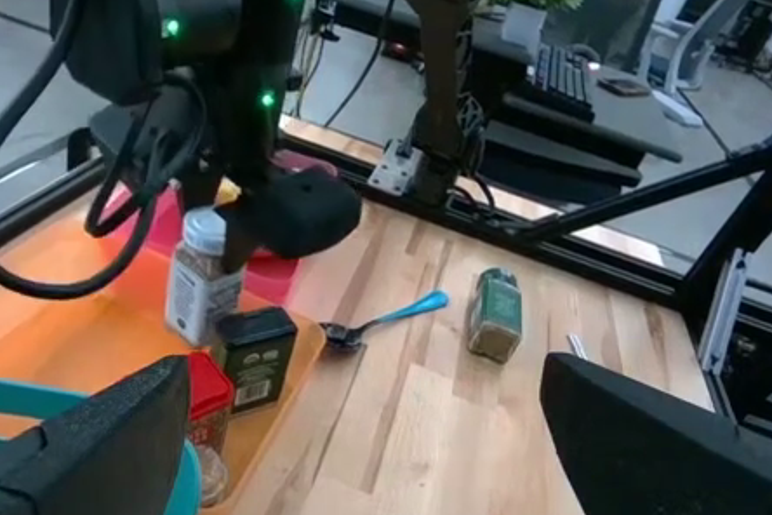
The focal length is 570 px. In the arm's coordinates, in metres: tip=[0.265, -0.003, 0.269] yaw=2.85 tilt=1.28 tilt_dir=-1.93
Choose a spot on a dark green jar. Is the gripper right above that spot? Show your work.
Dark green jar: pixel (259, 359)
Spot straight below the gripper: below the image
Error right in the image ~ -0.003 m
Error up in the image ~ 0.220 m
Image right, in the arm's axes = (cos(yaw), sin(yaw)) = (cos(2.85), sin(2.85)) = (-0.958, 0.287)
Image up, in the arm's axes = (-sin(yaw), cos(yaw)) = (-0.287, -0.958)
Move = error right * image right + error up * image up = -0.003 * (-0.958, 0.287) + 0.220 * (-0.287, -0.958) = (-0.060, -0.212) m
Target = tip + move = (0.265, -0.003) + (-0.060, -0.212) = (0.205, -0.215) m
Distance to move = sqrt((-0.060)**2 + (-0.212)**2) = 0.220 m
Lined up (within 0.02 m)? 0.220 >= 0.02, so no
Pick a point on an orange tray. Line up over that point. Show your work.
Orange tray: pixel (35, 336)
Spot straight below the gripper: below the image
Error right in the image ~ -0.185 m
Error up in the image ~ 0.264 m
Image right, in the arm's axes = (cos(yaw), sin(yaw)) = (cos(2.85), sin(2.85)) = (-0.958, 0.287)
Image up, in the arm's axes = (-sin(yaw), cos(yaw)) = (-0.287, -0.958)
Move = error right * image right + error up * image up = -0.185 * (-0.958, 0.287) + 0.264 * (-0.287, -0.958) = (0.101, -0.306) m
Target = tip + move = (0.265, -0.003) + (0.101, -0.306) = (0.366, -0.309) m
Distance to move = sqrt(0.101**2 + (-0.306)**2) = 0.322 m
Lined up already (within 0.02 m)? 0.322 >= 0.02, so no
